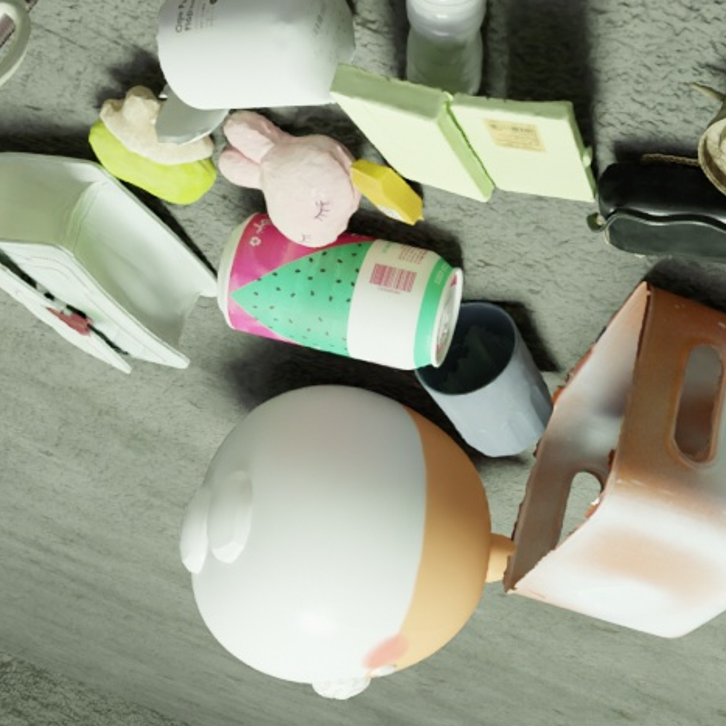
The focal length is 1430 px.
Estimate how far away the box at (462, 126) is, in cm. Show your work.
Edges: (344, 113), (589, 153)
Physical size: about 14.7 cm
Size in the image = sqrt((589 - 344)^2 + (153 - 113)^2) = 248 px
Depth = focal length * physical size / size in the image = 1430 * 14.7 / 248 = 84.8 cm
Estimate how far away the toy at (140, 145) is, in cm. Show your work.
Edges: (100, 107), (207, 191)
Physical size: about 9.3 cm
Size in the image = sqrt((207 - 100)^2 + (191 - 107)^2) = 136 px
Depth = focal length * physical size / size in the image = 1430 * 9.3 / 136 = 97.8 cm
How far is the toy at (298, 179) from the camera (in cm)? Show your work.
Edges: (217, 159), (358, 206)
Physical size: about 10.1 cm
Size in the image = sqrt((358 - 217)^2 + (206 - 159)^2) = 149 px
Depth = focal length * physical size / size in the image = 1430 * 10.1 / 149 = 96.9 cm
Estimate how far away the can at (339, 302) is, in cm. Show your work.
Edges: (220, 263), (458, 321)
Physical size: about 17.9 cm
Size in the image = sqrt((458 - 220)^2 + (321 - 263)^2) = 245 px
Depth = focal length * physical size / size in the image = 1430 * 17.9 / 245 = 104.5 cm
